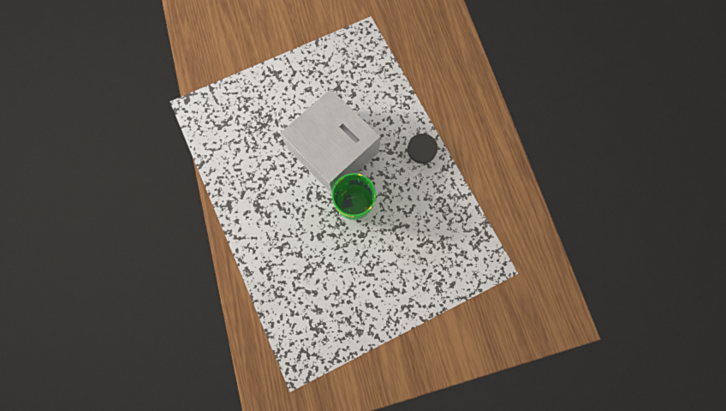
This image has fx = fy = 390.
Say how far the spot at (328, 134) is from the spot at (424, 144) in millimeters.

166

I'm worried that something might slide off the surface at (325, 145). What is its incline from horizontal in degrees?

0

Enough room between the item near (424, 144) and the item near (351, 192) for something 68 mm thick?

Yes.

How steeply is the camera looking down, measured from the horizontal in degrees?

77

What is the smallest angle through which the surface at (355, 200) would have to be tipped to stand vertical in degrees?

90

